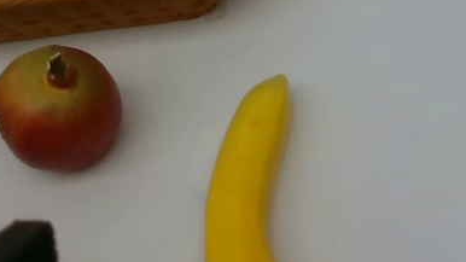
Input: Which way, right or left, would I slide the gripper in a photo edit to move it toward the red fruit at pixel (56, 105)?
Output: Left
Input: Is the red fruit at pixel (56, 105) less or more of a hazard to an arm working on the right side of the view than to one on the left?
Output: Less
